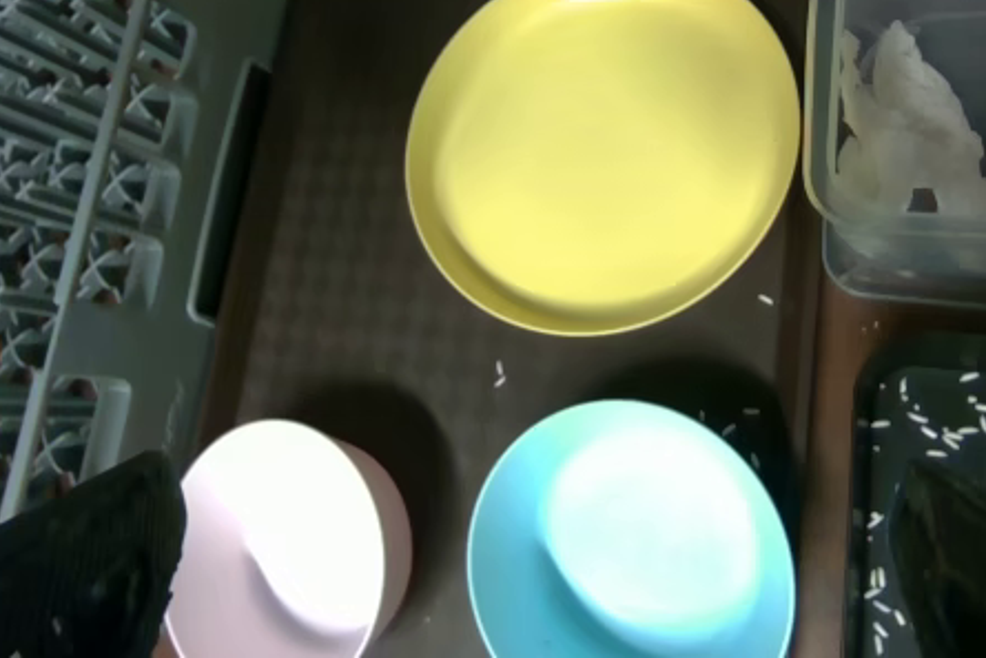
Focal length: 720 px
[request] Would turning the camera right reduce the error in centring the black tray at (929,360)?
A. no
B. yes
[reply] B. yes
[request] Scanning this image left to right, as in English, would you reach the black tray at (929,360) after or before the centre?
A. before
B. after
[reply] B. after
